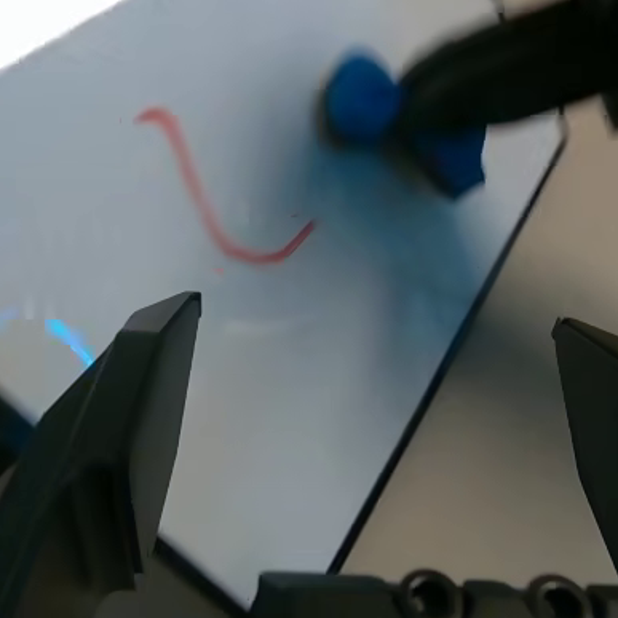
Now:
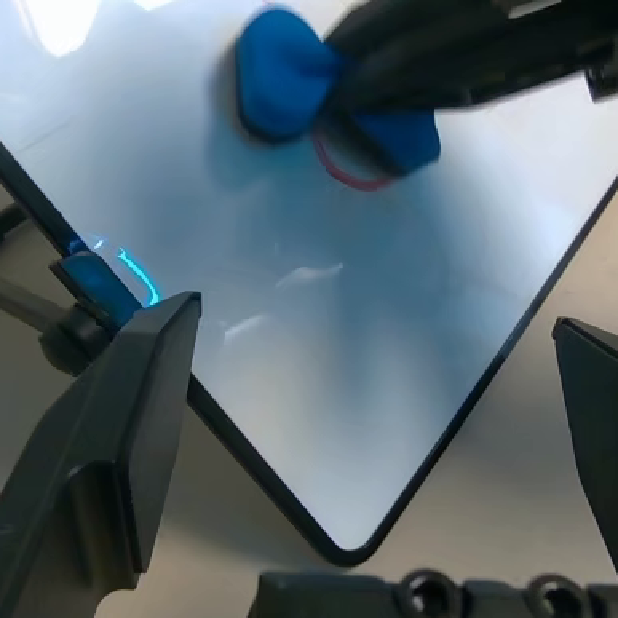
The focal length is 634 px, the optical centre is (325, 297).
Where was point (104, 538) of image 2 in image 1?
on the gripper
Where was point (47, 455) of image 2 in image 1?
on the gripper
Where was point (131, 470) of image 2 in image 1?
on the gripper
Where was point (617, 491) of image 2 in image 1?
on the gripper
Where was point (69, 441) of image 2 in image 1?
on the gripper
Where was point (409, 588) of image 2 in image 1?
on the gripper
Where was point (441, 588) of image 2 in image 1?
on the gripper
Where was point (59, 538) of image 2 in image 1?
on the gripper
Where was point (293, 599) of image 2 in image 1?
on the gripper
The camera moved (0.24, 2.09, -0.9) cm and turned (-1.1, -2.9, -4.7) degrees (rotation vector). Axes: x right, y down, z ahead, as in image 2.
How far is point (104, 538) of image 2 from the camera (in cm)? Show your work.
In image 1: it moves with the camera, so can't triangulate
Depth by eye: about 8.1 cm
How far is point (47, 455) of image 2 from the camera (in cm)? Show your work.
In image 1: it moves with the camera, so can't triangulate
Depth by eye: about 7.5 cm
